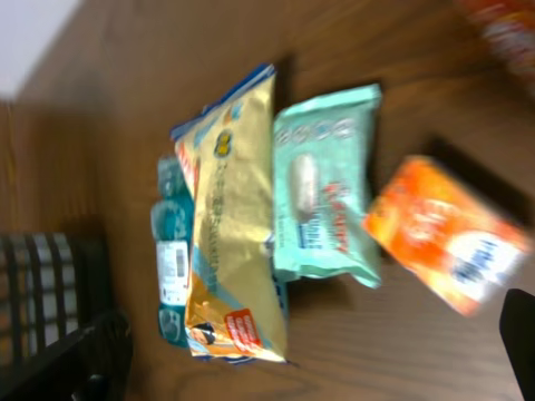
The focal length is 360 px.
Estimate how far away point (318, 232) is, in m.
0.218
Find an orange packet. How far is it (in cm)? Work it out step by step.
Position in the image: (441, 230)
Opposite edges: (384, 187), (505, 281)
Apparent span = √((505 − 384)² + (281 − 187)²) = 153 px
Actual span ≈ 7.3 cm
Depth = focal length × actual span / apparent span = 360 × 7.3 / 153 = 17.2 cm
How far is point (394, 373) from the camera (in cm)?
22.2
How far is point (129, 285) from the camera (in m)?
0.442
